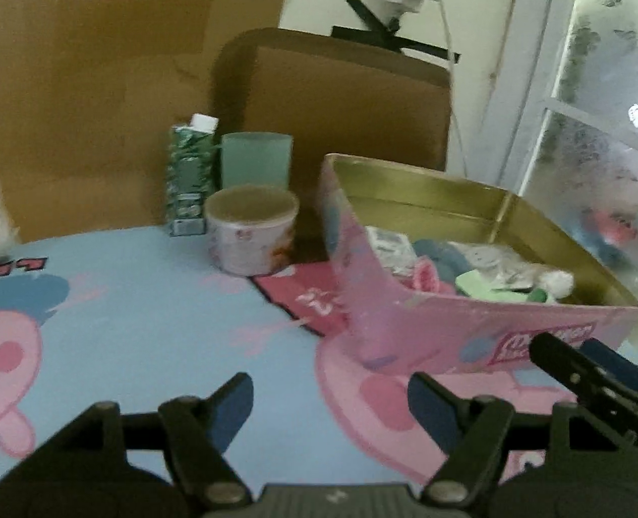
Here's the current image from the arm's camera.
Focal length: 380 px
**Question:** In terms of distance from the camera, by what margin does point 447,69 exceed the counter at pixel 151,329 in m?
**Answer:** 0.253

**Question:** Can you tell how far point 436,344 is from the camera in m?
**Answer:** 0.231

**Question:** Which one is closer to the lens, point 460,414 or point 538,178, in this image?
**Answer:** point 460,414

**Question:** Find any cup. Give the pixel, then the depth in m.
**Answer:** 251,229, 0.301m

